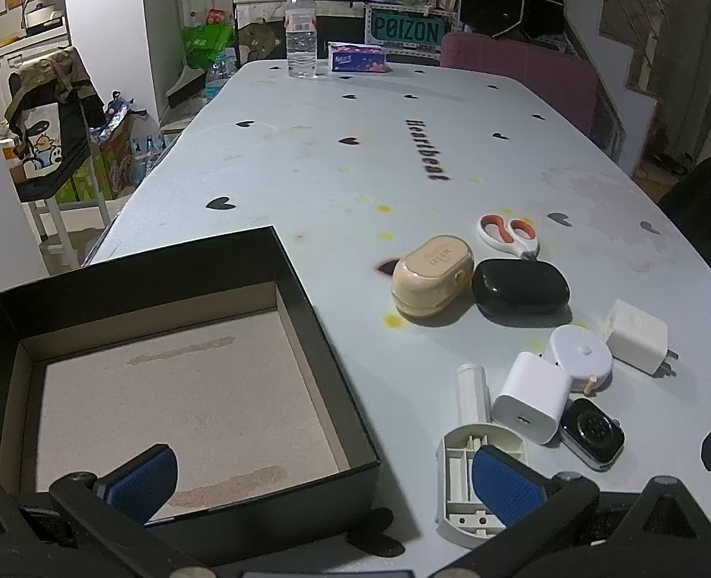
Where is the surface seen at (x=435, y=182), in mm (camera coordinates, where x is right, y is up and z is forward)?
(92, 123, 500)

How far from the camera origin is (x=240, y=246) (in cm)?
27.8

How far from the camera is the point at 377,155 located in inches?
21.62

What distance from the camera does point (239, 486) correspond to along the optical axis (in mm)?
210

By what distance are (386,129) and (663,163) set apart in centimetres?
249.0

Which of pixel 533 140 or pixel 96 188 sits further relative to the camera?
pixel 96 188

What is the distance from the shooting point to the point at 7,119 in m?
0.972

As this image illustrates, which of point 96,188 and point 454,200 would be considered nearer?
point 454,200

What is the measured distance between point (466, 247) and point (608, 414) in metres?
0.159

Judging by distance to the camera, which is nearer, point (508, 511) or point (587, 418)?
point (508, 511)

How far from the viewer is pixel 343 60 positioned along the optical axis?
89.7cm

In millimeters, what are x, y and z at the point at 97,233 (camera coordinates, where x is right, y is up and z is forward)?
(-1085, 266, 1672)

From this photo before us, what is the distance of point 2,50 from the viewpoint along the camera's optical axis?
1.575m

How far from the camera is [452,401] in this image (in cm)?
26.6

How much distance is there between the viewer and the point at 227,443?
0.230 m

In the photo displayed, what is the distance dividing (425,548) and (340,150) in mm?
474

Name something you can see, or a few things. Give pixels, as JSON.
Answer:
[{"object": "black cardboard box", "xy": [298, 326]}]

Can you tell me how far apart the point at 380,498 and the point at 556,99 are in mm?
1971
